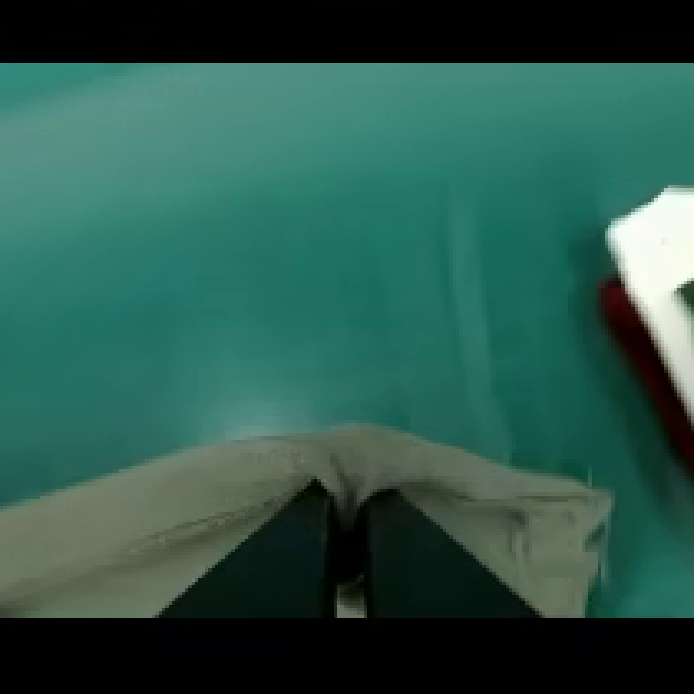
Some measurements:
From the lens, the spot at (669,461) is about 21 in away.
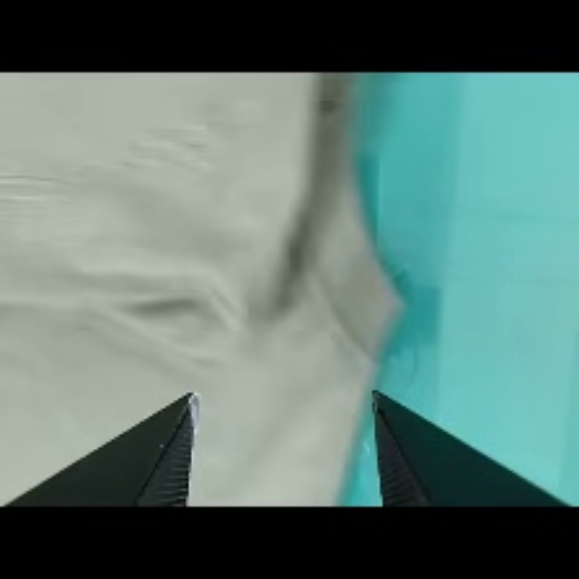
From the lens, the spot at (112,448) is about 5 in away.
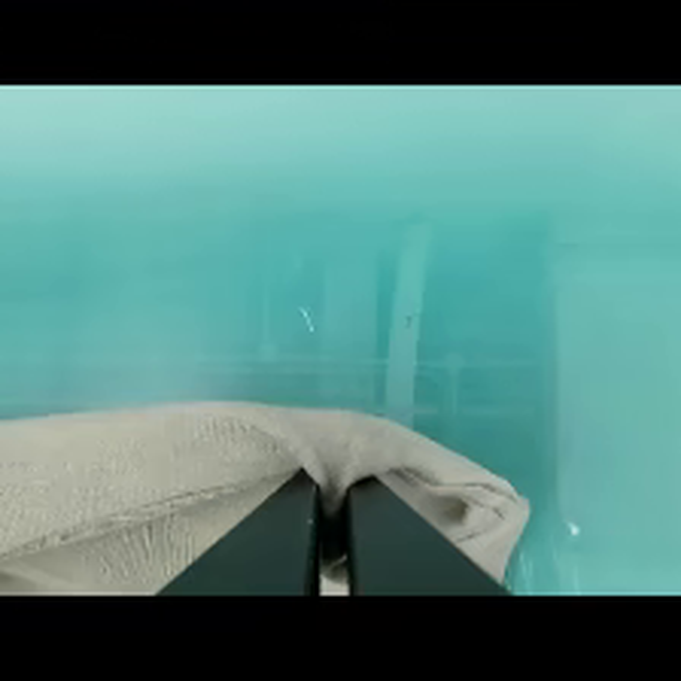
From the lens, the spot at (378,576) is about 4 in away.
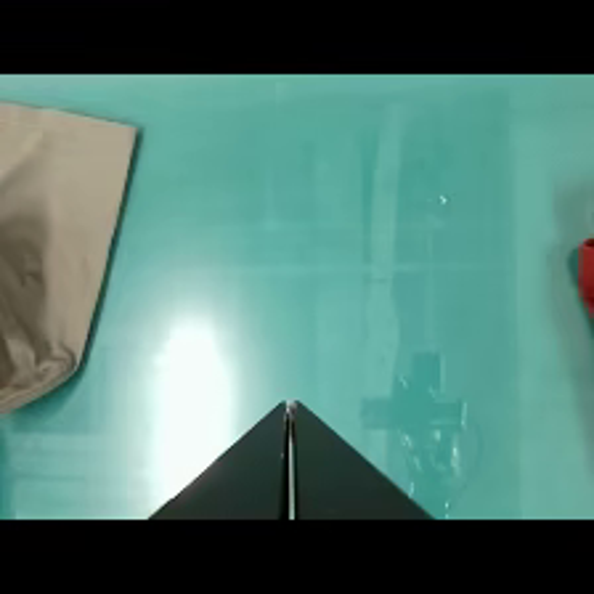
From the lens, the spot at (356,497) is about 4 in away.
